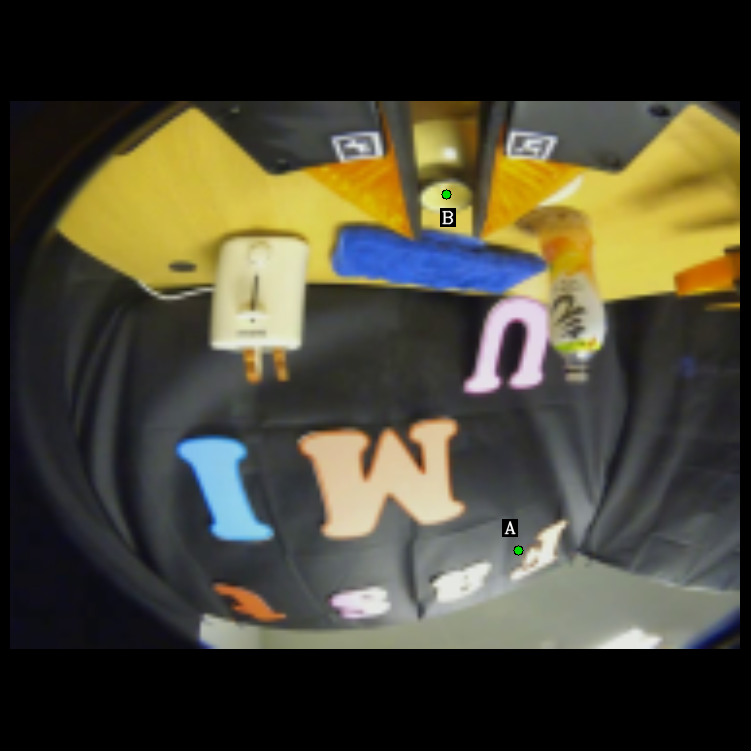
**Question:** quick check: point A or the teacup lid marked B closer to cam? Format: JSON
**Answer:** {"value": "teacup lid marked B"}

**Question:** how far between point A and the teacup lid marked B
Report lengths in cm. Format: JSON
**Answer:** {"value_cm": 124.2}

